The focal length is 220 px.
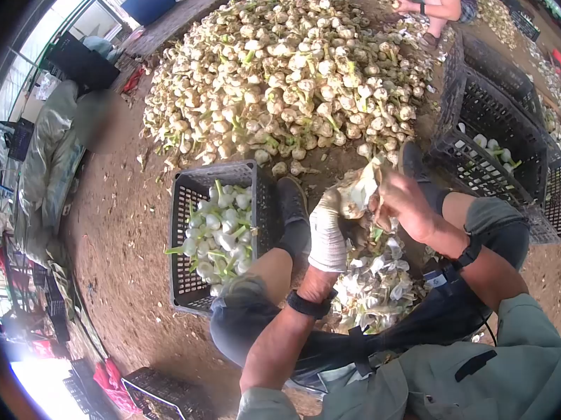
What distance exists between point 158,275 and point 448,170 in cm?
132.7

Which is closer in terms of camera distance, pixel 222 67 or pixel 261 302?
pixel 261 302

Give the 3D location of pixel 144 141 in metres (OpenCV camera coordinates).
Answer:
(-0.849, -0.406, 1.089)

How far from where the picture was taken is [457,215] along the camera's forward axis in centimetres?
38.4

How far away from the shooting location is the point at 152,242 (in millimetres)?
905

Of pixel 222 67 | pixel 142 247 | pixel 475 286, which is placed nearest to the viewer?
pixel 475 286

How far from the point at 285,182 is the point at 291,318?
20.54 inches

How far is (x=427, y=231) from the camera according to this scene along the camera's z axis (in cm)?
23.6

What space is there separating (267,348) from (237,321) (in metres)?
0.073

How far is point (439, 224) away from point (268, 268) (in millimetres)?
354

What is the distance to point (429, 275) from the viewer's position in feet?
0.809

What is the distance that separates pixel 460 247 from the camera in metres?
0.225

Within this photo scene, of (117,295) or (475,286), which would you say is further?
(117,295)

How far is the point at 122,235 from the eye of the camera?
38.94 inches

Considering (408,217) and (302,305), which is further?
(302,305)

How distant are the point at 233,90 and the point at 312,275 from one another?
772 mm

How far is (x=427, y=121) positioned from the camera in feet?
2.209

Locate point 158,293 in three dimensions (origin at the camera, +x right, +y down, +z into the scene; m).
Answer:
(-0.585, 0.401, 0.856)

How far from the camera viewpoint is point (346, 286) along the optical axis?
0.639m

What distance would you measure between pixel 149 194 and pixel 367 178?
1061 millimetres

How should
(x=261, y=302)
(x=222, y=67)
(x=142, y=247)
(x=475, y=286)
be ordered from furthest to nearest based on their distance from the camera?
(x=142, y=247) > (x=222, y=67) > (x=261, y=302) > (x=475, y=286)

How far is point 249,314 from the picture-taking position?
1.126 feet

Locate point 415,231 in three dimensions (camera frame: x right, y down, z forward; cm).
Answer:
(17.4, 2.9, 24.0)
